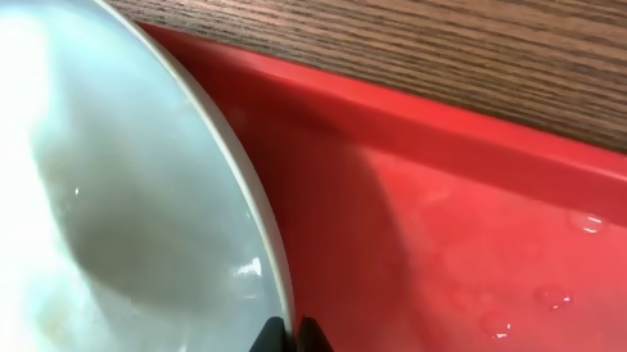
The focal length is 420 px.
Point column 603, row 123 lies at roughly 10.1 cm from the camera.
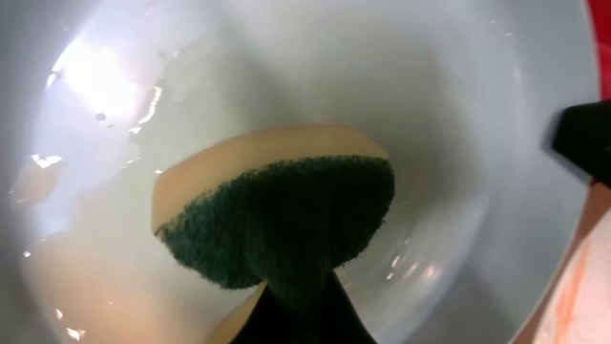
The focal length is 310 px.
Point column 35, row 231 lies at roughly 8.1 cm from the camera.
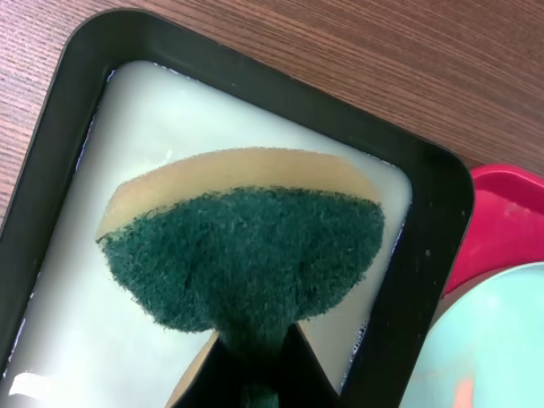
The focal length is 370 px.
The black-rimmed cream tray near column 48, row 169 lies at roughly 14.7 cm from the camera.
